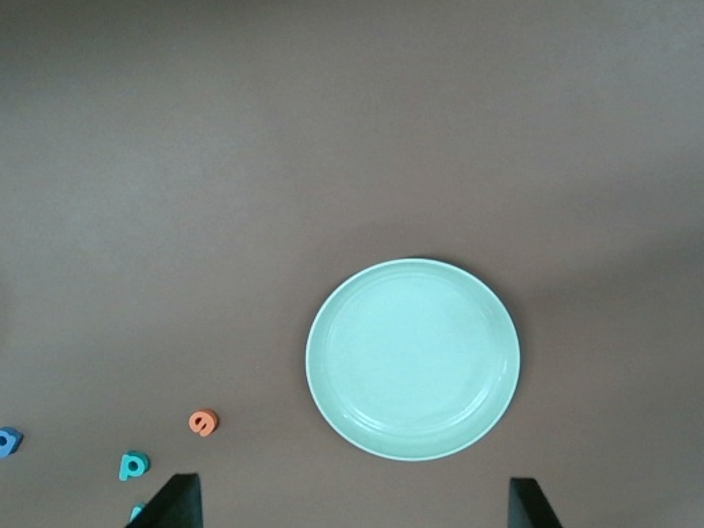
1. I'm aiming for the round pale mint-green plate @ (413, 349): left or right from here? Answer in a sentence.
To grasp the round pale mint-green plate @ (413, 349), the jaws have to slide right.
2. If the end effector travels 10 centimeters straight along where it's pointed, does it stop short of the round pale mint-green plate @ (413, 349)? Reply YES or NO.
YES.
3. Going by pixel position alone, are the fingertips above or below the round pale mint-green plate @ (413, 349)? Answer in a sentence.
In the image, the fingertips are below the round pale mint-green plate @ (413, 349).
